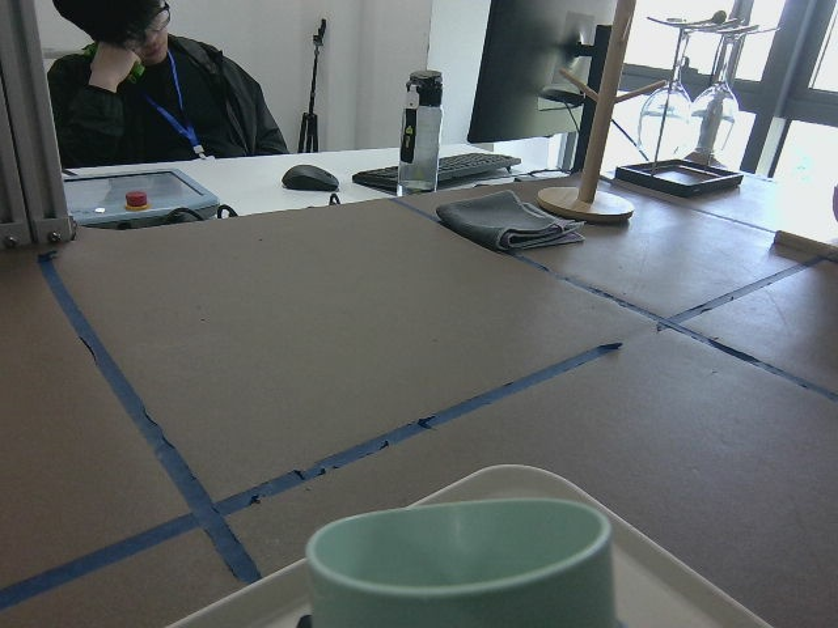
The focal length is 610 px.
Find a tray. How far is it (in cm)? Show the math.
Pixel: (678, 177)
Edges: (622, 166), (732, 188)
Size in the image = √((732 - 622)² + (188 - 166)²) = 112 px
Real size ≈ 19.0 cm
Distance from the camera = focal length × real size / size in the image = 610 × 19.0 / 112 = 103.5 cm
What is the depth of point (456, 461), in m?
0.327
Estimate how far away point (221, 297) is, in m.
0.484
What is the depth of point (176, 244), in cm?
58.3
